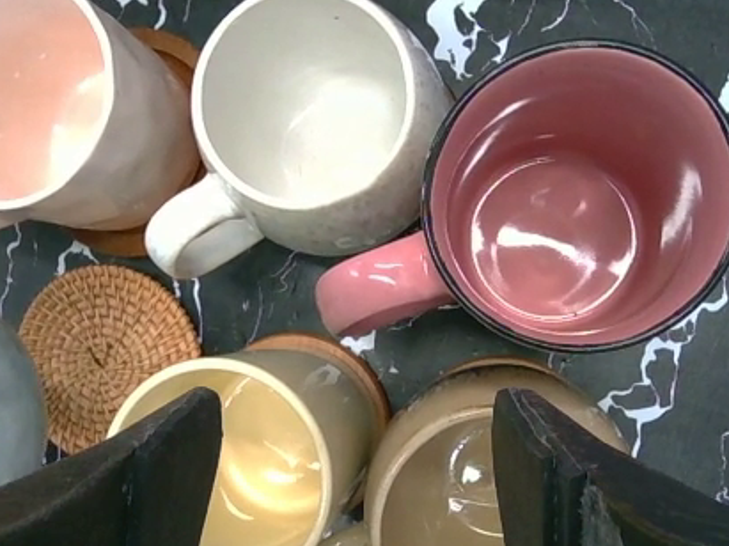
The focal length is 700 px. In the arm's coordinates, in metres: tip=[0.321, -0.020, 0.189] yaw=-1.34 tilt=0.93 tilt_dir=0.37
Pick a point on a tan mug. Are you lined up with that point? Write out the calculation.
Tan mug: pixel (304, 403)
Going straight down, the gripper lands at: (432, 371)
Gap right in the picture ≈ -0.031 m
Gap up in the picture ≈ -0.007 m
Picture right, in the arm's axes = (cos(yaw), sin(yaw)) = (cos(-1.34), sin(-1.34)) = (0.229, -0.973)
Picture up, in the arm's axes = (-sin(yaw), cos(yaw)) = (0.973, 0.229)
Move = gap right · picture right + gap up · picture up = -0.031 · (0.229, -0.973) + (-0.007) · (0.973, 0.229) = (-0.014, 0.029) m
Target = tip + move = (0.321, -0.020) + (-0.014, 0.029) = (0.307, 0.009) m
Length of the move = √((-0.014)² + 0.029²) = 0.032 m
Lined up (within 0.02 m)? 0.032 ≥ 0.02, so no
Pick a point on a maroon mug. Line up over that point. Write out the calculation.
Maroon mug: pixel (582, 213)
Going straight down, the gripper lands at: (432, 371)
Gap right in the picture ≈ 0.066 m
Gap up in the picture ≈ 0.069 m
Picture right, in the arm's axes = (cos(yaw), sin(yaw)) = (cos(-1.34), sin(-1.34)) = (0.229, -0.973)
Picture up, in the arm's axes = (-sin(yaw), cos(yaw)) = (0.973, 0.229)
Move = gap right · picture right + gap up · picture up = 0.066 · (0.229, -0.973) + 0.069 · (0.973, 0.229) = (0.082, -0.048) m
Target = tip + move = (0.321, -0.020) + (0.082, -0.048) = (0.403, -0.068) m
Length of the move = √(0.082² + (-0.048)²) = 0.095 m
Lined up before the move (within 0.02 m)? 0.095 ≥ 0.02, so no
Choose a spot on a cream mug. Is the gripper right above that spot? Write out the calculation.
Cream mug: pixel (34, 110)
Going straight down, the gripper lands at: (432, 371)
Gap right in the picture ≈ -0.166 m
Gap up in the picture ≈ 0.112 m
Picture right, in the arm's axes = (cos(yaw), sin(yaw)) = (cos(-1.34), sin(-1.34)) = (0.229, -0.973)
Picture up, in the arm's axes = (-sin(yaw), cos(yaw)) = (0.973, 0.229)
Move = gap right · picture right + gap up · picture up = -0.166 · (0.229, -0.973) + 0.112 · (0.973, 0.229) = (0.071, 0.187) m
Target = tip + move = (0.321, -0.020) + (0.071, 0.187) = (0.392, 0.167) m
Length of the move = √(0.071² + 0.187²) = 0.200 m
Lined up (within 0.02 m)? 0.200 ≥ 0.02, so no
